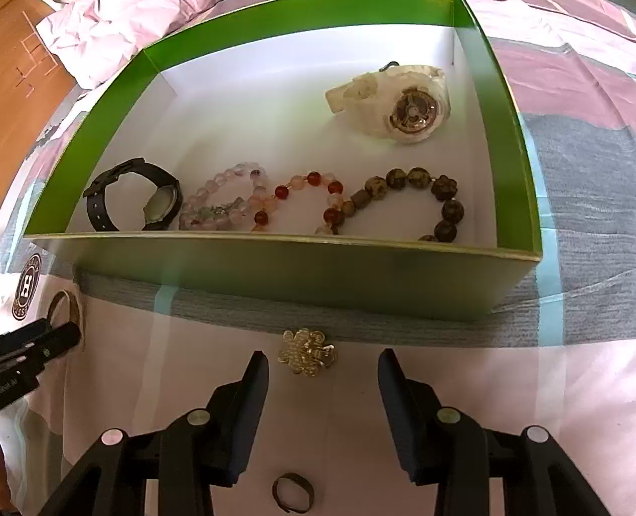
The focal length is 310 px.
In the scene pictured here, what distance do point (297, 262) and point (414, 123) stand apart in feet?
0.371

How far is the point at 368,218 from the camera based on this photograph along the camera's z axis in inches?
6.02

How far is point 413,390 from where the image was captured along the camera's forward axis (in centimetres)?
8.7

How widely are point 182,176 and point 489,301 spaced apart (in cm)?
21.1

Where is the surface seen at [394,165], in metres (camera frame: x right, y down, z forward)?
(0.042, -0.052, 0.164)

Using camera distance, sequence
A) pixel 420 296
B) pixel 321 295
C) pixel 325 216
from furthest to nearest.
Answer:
1. pixel 325 216
2. pixel 321 295
3. pixel 420 296

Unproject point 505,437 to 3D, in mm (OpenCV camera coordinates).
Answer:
(54, 51, 65)

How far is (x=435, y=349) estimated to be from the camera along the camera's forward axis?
0.121m

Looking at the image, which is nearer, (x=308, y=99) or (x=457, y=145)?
(x=457, y=145)

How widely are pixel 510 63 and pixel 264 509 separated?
0.346 m

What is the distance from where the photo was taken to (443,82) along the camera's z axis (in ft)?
0.453

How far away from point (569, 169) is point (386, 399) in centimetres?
17.0

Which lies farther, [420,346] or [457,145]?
[457,145]

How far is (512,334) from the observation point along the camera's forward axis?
0.374ft

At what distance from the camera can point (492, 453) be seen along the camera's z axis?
6.1 cm

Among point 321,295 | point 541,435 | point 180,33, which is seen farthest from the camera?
point 180,33

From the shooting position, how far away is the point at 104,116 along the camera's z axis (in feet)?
0.629

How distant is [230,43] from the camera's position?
0.678 ft

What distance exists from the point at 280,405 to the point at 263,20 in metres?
0.260

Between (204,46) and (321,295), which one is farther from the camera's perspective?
(204,46)

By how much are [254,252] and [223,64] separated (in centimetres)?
23.0

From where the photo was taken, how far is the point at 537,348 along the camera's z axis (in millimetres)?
108

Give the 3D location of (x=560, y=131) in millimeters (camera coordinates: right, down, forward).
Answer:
(161, -89, 146)
